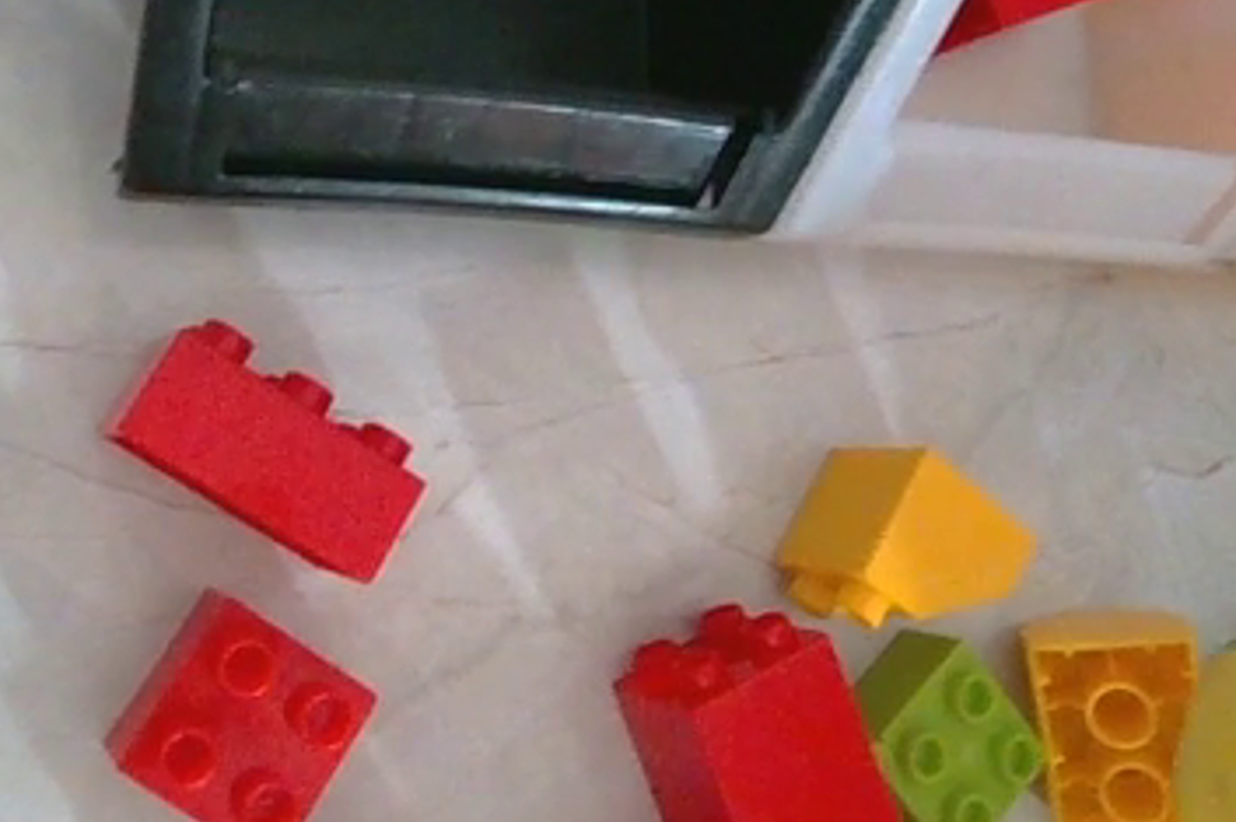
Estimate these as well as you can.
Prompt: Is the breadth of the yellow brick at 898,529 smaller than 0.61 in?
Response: No

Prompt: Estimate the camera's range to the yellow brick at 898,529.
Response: About 10.2 in from the camera.

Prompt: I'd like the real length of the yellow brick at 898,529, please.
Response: 1.9 in.

